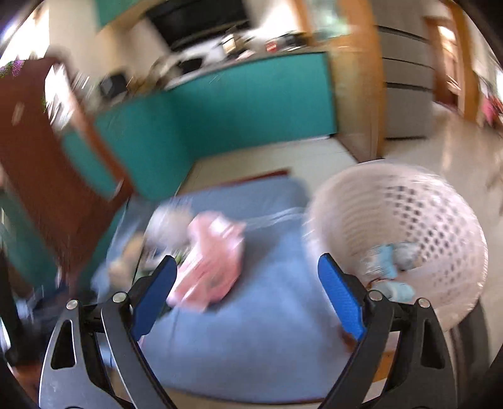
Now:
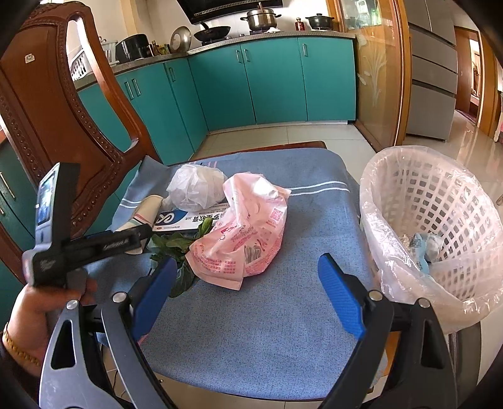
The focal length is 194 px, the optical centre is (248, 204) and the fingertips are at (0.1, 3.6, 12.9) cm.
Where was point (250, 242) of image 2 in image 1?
[210, 272]
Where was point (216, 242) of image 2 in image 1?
[183, 274]
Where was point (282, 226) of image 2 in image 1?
[238, 257]
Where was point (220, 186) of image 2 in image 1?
[188, 225]
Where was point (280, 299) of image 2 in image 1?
[241, 317]
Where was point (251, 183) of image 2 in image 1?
[211, 222]
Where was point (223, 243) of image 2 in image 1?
[189, 275]
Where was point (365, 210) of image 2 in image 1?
[306, 238]
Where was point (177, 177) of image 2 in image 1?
[152, 220]
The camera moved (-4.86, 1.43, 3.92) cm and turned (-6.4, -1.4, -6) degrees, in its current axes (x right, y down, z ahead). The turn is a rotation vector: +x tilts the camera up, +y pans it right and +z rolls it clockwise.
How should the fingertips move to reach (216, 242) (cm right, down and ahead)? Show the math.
In image 1: (183, 274)
Lens distortion: too large to triangulate
Depth ≈ 17.7 cm
Right of the camera = (x - centre x) × depth / focal length = (216 - 248) × 17.7 / 194 = -2.9 cm
Down from the camera = (y - centre y) × depth / focal length = (242 - 204) × 17.7 / 194 = 3.5 cm
From the fingertips = (right, down, depth) - fingertips = (-2.9, 3.5, 17.7) - (0.1, 3.6, 12.9) = (-3.0, -0.1, 4.8) cm
Between the fingers? no
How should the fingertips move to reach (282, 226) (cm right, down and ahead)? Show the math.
In image 1: (238, 257)
Lens distortion: small
Without the rotation = (238, 257) rotated by (6.4, 1.4, 6) degrees = (239, 233)
Disparity in x = 239 - 282 = -43 px
Pixels from centre = 239 - 248 = -9 px
Depth = (focal length × move right - pixels from centre × move ahead) / disparity = (194 × (-4.86) - (-9) × 3.92) / (-43) = (-942.84 - (-35.28)) / (-43) = -907.56 / (-43) = 21.1 cm
Right of the camera = (x - centre x) × depth / focal length = (282 - 248) × 21.1 / 194 = 3.7 cm
Down from the camera = (y - centre y) × depth / focal length = (226 - 204) × 21.1 / 194 = 2.4 cm
From the fingertips = (right, down, depth) - fingertips = (3.7, 2.4, 21.1) - (0.1, 3.6, 12.9) = (3.6, -1.2, 8.2) cm
Between the fingers? no
